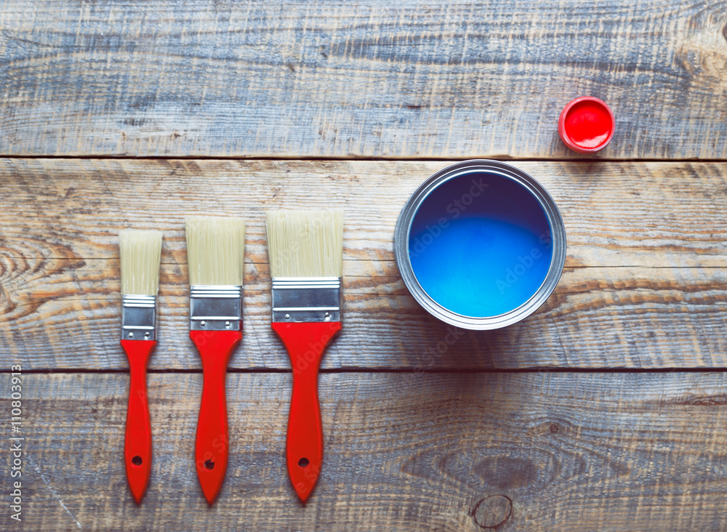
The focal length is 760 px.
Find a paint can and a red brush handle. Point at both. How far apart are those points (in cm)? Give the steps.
Paint can: pixel (480, 245), depth ≈ 50.7 cm
Red brush handle: pixel (305, 400), depth ≈ 52.9 cm
Offset in the image plane ≈ 16.0 cm
Depth offset = 52.9 − 50.7 = 2.2 cm
Total distance = √(offset in the image plane² + depth offset²) = √(16.0² + 2.2²) = 16.2 cm
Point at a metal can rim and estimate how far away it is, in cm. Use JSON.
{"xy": [547, 210], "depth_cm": 48.7}
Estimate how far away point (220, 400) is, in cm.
52.9
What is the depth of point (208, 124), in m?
0.538
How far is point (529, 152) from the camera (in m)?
0.545
